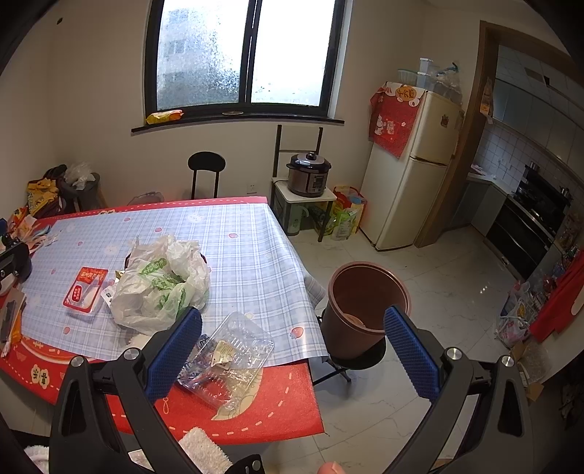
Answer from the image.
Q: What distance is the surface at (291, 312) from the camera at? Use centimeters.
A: 47.0 centimetres
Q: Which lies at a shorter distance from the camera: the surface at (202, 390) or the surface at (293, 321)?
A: the surface at (202, 390)
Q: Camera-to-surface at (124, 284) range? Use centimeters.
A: 33.6 centimetres
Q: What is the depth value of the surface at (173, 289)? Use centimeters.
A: 41.2 centimetres
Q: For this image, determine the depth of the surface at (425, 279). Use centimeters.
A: 162.7 centimetres
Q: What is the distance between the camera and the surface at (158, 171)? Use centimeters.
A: 133.1 centimetres
